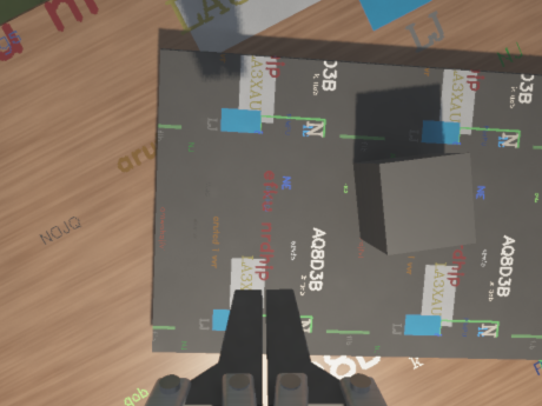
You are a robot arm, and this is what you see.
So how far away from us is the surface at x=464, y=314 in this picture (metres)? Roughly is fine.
It's roughly 0.26 metres from the lens.
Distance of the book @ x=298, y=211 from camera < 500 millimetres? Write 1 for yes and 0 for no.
1
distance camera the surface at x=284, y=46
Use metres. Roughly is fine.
Somewhere near 0.25 metres.
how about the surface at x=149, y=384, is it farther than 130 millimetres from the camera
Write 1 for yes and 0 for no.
1
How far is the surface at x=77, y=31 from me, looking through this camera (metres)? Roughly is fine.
Close to 0.24 metres.
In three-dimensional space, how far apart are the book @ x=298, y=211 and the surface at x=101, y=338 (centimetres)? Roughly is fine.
Roughly 14 centimetres.
